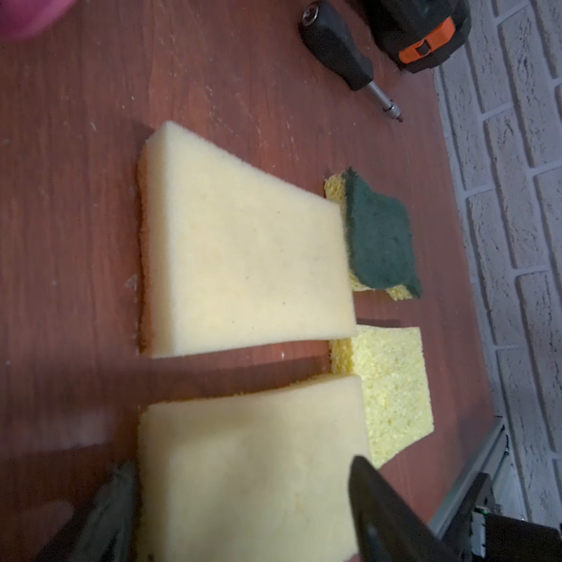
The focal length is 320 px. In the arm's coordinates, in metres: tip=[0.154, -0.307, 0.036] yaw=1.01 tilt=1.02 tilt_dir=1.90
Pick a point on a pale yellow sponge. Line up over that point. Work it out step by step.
Pale yellow sponge: at (381, 356)
Where the gripper would land: (229, 464)
Error right in the image ≈ 0.132 m
Error up in the image ≈ 0.037 m
Image right, in the arm's axes = (cos(yaw), sin(yaw)) = (cos(1.01), sin(1.01)) = (0.532, 0.847)
Image up, in the arm's axes = (-sin(yaw), cos(yaw)) = (-0.847, 0.532)
Move = error right * image right + error up * image up = 0.132 * (0.532, 0.847) + 0.037 * (-0.847, 0.532) = (0.039, 0.131) m
New position = tip + move = (0.154, -0.307) + (0.039, 0.131) = (0.193, -0.176) m
Length of the move = sqrt(0.039^2 + 0.131^2) = 0.137 m
Lined up before moving (within 0.02 m)? 0.137 >= 0.02, so no
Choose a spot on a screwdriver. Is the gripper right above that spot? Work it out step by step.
Screwdriver: at (325, 33)
Where the gripper would land: (229, 464)
Error right in the image ≈ 0.087 m
Error up in the image ≈ 0.241 m
Image right, in the arm's axes = (cos(yaw), sin(yaw)) = (cos(1.01), sin(1.01)) = (0.532, 0.847)
Image up, in the arm's axes = (-sin(yaw), cos(yaw)) = (-0.847, 0.532)
Move = error right * image right + error up * image up = 0.087 * (0.532, 0.847) + 0.241 * (-0.847, 0.532) = (-0.158, 0.202) m
New position = tip + move = (0.154, -0.307) + (-0.158, 0.202) = (-0.004, -0.105) m
Length of the move = sqrt((-0.158)^2 + 0.202^2) = 0.256 m
Lined up (within 0.02 m)? 0.256 >= 0.02, so no
